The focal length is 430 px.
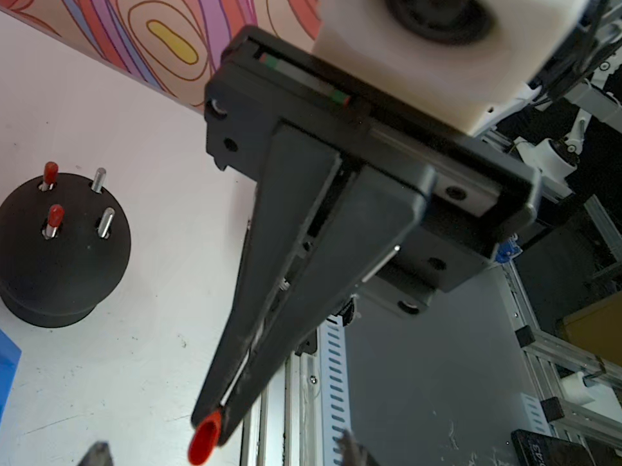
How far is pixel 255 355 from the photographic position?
0.11 m

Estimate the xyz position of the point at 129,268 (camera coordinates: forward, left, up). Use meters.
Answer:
(0.441, 0.199, -0.037)

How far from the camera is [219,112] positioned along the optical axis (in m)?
0.14

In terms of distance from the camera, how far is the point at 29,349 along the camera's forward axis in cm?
34.0

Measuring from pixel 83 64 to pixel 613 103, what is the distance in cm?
82.5

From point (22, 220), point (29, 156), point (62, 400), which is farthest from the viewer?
point (29, 156)

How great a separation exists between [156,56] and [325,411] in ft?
1.84

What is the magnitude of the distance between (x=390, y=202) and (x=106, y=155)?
1.590ft

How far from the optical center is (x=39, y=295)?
310 mm

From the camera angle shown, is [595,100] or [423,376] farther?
[595,100]

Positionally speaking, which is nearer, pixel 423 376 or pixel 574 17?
pixel 574 17

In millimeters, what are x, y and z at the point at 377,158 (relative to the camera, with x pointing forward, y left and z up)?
(124, -17, 19)

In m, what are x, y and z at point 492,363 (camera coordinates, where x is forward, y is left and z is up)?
(0.733, -0.264, -0.186)

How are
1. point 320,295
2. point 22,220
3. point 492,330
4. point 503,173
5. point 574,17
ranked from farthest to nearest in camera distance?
point 492,330, point 22,220, point 503,173, point 320,295, point 574,17

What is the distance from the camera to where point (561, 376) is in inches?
32.97

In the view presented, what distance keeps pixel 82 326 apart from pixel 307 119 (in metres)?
0.35

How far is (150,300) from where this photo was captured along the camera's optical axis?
0.44 m

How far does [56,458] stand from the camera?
313 millimetres

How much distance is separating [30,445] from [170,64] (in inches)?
22.30

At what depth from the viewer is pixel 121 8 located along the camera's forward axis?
0.62 m

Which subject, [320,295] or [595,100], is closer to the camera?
[320,295]

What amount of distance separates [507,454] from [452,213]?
1.948 feet

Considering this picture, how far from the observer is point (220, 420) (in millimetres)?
111
